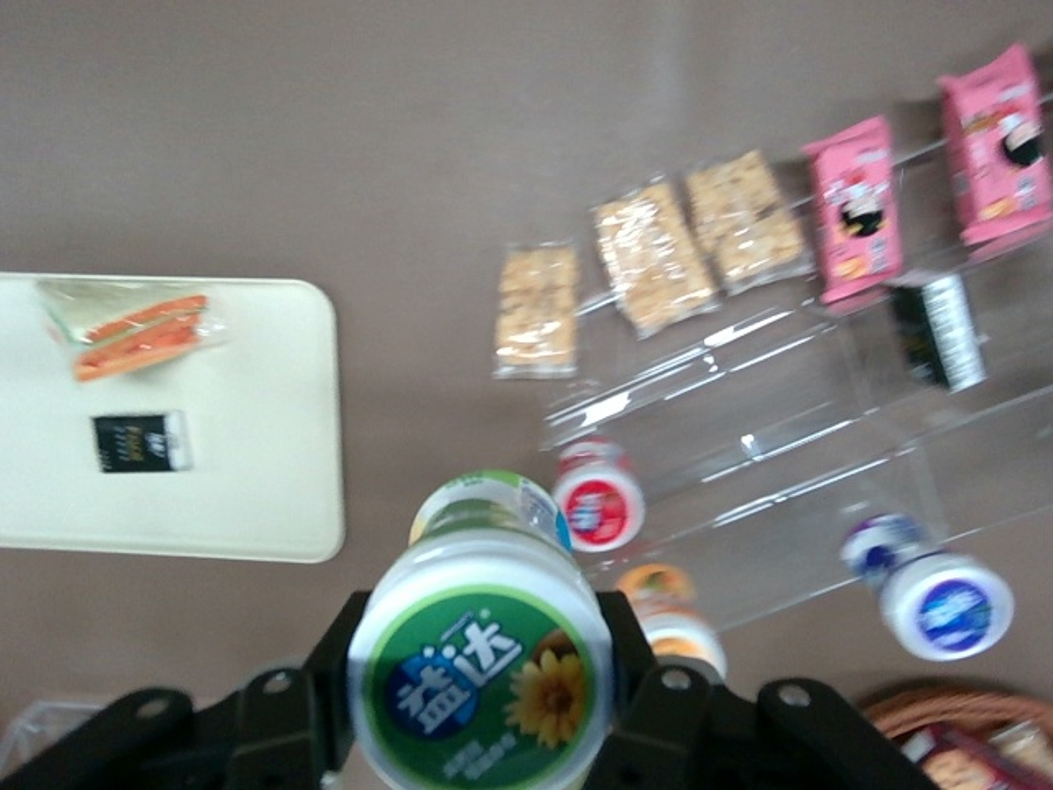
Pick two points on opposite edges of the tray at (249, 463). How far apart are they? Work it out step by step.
True span ≈ 27.2 cm
Edge pixels: (169, 555), (175, 278)
Apparent span = √((175 - 169)² + (555 - 278)²) = 277 px
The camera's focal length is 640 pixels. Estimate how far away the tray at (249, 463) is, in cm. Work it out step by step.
Depth = focal length × true span / apparent span = 640 × 27.2 / 277 = 62.8 cm
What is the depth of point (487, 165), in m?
0.534
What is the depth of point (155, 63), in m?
0.538
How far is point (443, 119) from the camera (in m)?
0.530
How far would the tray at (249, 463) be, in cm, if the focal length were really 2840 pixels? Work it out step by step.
Depth = focal length × true span / apparent span = 2840 × 27.2 / 277 = 278.9 cm
